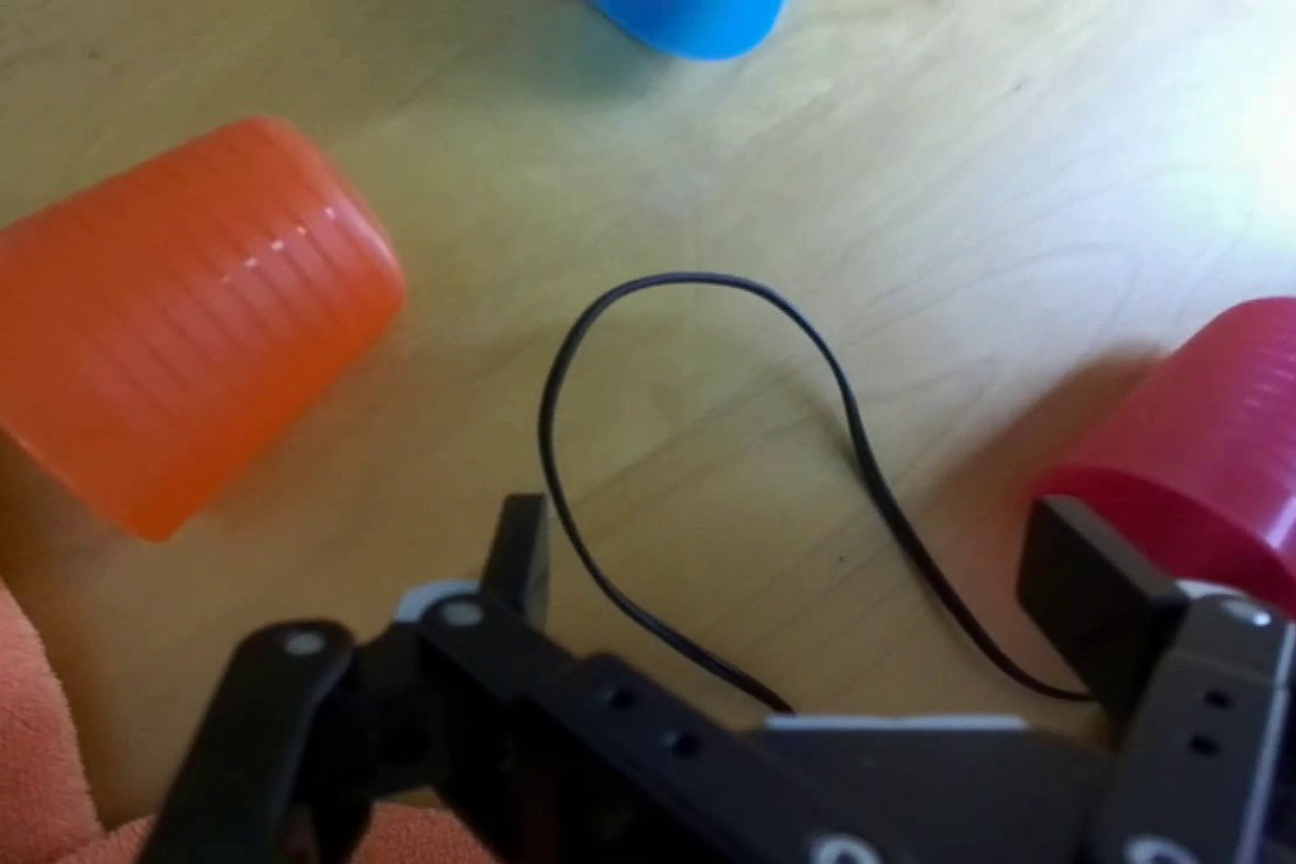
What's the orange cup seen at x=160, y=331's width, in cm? Roughly 8.6 centimetres
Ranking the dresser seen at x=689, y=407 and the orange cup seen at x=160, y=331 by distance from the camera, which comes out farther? The dresser
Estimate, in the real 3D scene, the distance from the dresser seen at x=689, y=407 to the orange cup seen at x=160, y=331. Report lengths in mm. Roughly 142 millimetres
